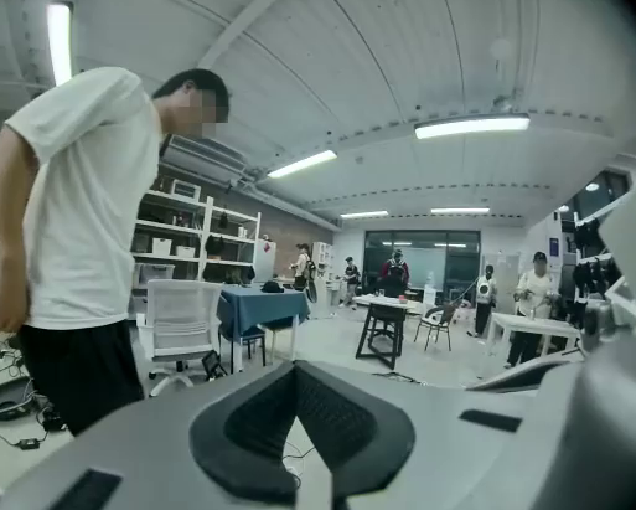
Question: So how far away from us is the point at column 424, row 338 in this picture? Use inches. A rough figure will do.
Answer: That's 117 in.

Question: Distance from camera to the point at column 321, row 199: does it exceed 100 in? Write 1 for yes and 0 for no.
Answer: 1

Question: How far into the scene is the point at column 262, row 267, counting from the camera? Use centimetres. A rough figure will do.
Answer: 336 cm or so.

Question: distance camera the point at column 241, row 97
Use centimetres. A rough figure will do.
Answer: It's roughly 163 cm from the lens.

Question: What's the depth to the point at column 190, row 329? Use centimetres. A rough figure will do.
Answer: The depth is 97 cm.

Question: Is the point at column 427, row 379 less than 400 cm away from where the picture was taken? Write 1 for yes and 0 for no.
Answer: 1

